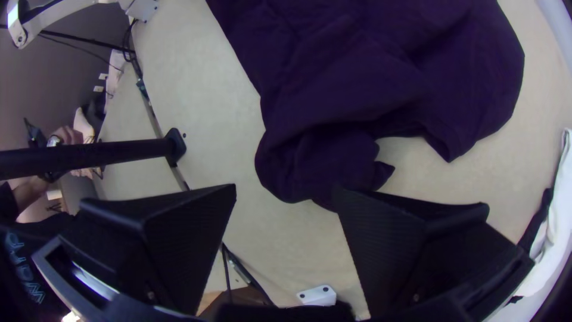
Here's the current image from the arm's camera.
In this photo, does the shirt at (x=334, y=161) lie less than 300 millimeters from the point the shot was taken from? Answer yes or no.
yes
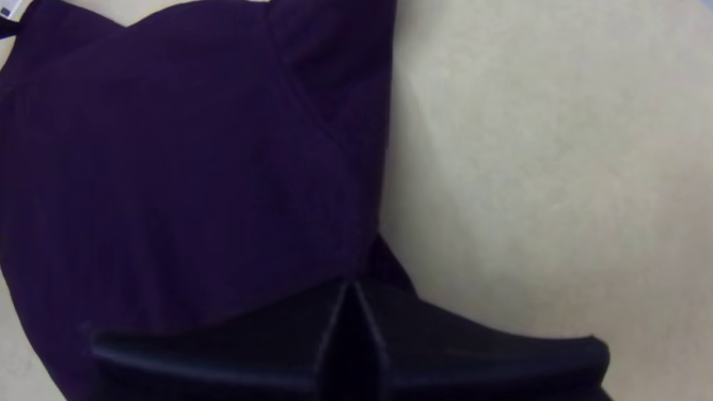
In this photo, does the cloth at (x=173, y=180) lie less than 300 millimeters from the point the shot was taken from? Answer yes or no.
yes
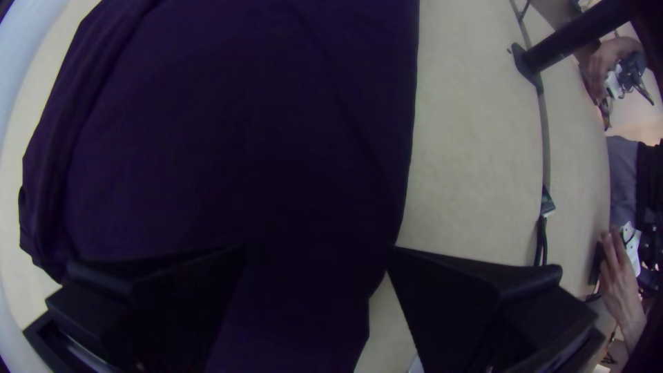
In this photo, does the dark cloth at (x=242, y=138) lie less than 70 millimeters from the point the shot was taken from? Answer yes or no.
no
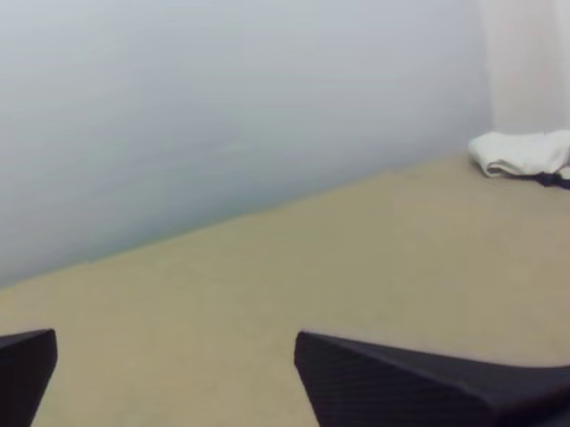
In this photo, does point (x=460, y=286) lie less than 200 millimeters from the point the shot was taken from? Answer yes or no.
no
